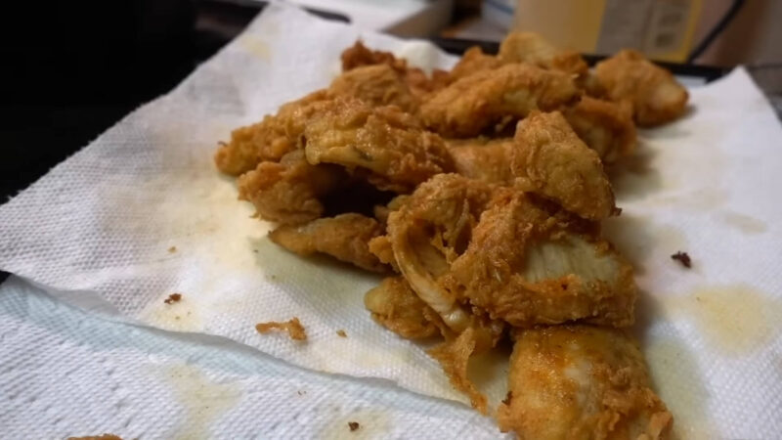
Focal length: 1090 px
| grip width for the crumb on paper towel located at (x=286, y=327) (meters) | 0.005 |
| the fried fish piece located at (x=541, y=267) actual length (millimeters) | 70 |
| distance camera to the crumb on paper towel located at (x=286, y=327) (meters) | 0.322 |
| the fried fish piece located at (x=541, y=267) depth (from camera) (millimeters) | 318 |
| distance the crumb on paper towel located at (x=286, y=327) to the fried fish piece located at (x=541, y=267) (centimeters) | 7.6 |
